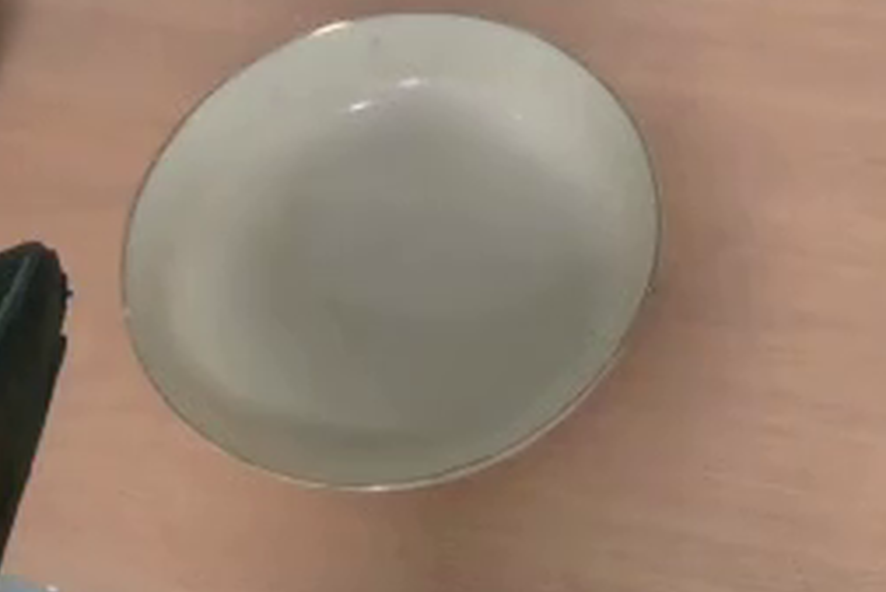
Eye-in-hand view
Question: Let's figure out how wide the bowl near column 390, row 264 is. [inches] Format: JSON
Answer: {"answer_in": 5.8}

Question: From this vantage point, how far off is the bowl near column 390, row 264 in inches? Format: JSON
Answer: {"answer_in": 12.7}

